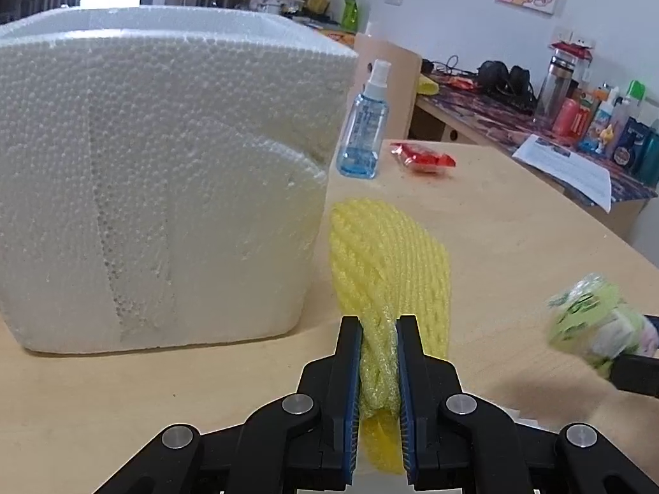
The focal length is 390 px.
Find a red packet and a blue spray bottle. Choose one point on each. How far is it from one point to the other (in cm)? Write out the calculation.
Red packet: at (424, 159), depth: about 47.7 cm
Blue spray bottle: at (365, 124), depth: about 40.5 cm
Gap across the image: about 7.4 cm
Depth gap = 47.7 - 40.5 = 7.2 cm
Total distance = sqrt(gap across the image^2 + depth gap^2) = sqrt(7.4^2 + 7.2^2) = 10.3 cm
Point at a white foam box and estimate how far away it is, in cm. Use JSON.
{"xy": [139, 178], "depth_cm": 12.9}
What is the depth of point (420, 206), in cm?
41.3
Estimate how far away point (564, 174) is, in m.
0.675
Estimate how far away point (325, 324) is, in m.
0.240
